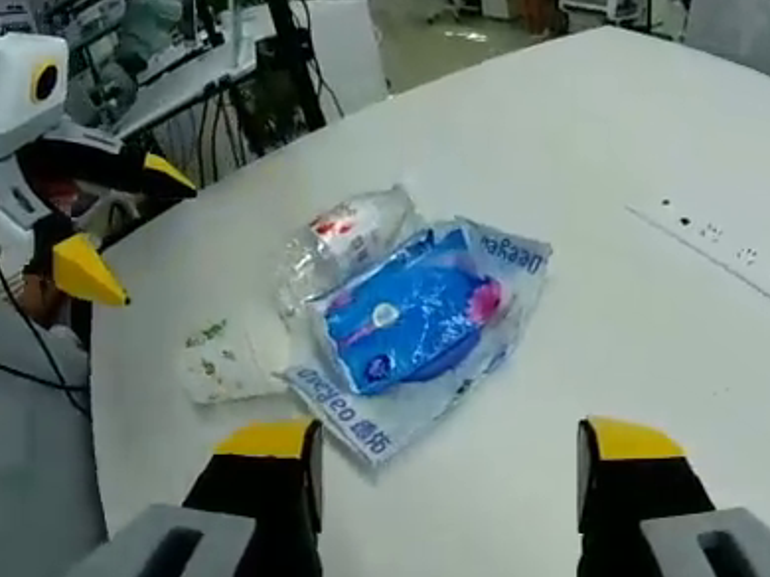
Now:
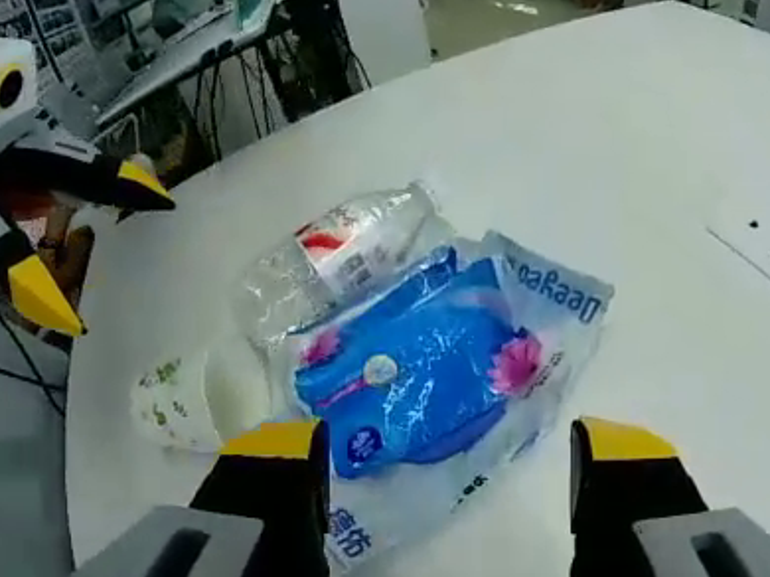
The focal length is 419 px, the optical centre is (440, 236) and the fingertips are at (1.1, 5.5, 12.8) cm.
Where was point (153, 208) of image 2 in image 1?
[176, 198]
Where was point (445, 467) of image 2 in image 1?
[438, 381]
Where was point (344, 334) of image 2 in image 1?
[355, 293]
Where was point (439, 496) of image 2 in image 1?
[436, 401]
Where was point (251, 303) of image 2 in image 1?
[277, 278]
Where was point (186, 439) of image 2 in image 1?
[232, 384]
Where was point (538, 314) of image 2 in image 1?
[498, 267]
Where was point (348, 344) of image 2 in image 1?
[359, 297]
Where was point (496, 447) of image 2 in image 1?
[475, 364]
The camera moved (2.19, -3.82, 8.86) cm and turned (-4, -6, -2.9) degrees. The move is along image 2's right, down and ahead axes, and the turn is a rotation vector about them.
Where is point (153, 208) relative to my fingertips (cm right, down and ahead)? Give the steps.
Same point in image 1: (176, 198)
Lens distortion: too large to triangulate
Depth by eye ≈ 23.1 cm
Right of the camera ≈ -19.2 cm
Down from the camera ≈ -1.8 cm
From the fingertips = (right, down, depth) - fingertips = (-19.2, -1.8, 23.1) - (1.1, 5.5, 12.8) = (-20.3, -7.3, 10.3) cm
Between the fingers? no
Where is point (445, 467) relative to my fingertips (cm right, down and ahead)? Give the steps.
Same point in image 1: (438, 381)
Lens distortion: too large to triangulate
Depth by eye ≈ 19.0 cm
Right of the camera ≈ 0.3 cm
Down from the camera ≈ 11.8 cm
From the fingertips = (right, down, depth) - fingertips = (0.3, 11.8, 19.0) - (1.1, 5.5, 12.8) = (-0.8, 6.3, 6.2) cm
Between the fingers? no
